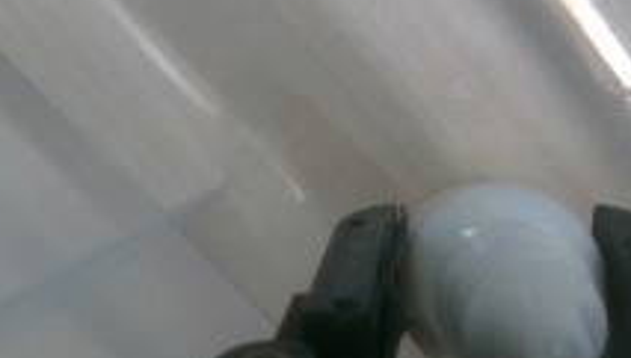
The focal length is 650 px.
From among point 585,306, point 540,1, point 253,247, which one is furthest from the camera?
point 253,247

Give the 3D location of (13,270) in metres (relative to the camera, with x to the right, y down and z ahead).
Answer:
(-0.070, 0.022, 0.167)

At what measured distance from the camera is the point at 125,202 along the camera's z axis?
0.520 ft

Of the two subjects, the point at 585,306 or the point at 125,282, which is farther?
the point at 125,282

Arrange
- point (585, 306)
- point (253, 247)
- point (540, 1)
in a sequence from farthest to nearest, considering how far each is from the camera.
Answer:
1. point (253, 247)
2. point (540, 1)
3. point (585, 306)

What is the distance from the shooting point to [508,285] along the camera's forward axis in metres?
0.07

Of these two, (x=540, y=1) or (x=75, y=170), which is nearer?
(x=540, y=1)

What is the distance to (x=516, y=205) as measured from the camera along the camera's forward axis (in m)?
0.09

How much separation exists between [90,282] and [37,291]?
13mm

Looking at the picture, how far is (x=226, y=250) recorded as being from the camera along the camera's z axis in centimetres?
15.7

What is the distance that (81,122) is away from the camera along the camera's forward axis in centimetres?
15.6

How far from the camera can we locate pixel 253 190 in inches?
6.03

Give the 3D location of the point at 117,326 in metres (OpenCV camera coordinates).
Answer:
(-0.047, 0.036, 0.166)

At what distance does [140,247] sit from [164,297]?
13 millimetres

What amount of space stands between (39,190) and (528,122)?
113 millimetres

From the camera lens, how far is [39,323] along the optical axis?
16.9cm

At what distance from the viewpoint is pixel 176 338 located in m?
0.16

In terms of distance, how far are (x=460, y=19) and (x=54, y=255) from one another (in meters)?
0.11

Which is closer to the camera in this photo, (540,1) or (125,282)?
(540,1)

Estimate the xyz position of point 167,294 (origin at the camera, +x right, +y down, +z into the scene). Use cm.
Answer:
(-3.4, 2.8, 16.2)

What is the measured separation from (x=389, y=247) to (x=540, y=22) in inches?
2.77

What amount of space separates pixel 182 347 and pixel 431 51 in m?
0.09

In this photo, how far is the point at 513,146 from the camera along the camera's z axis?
0.462ft
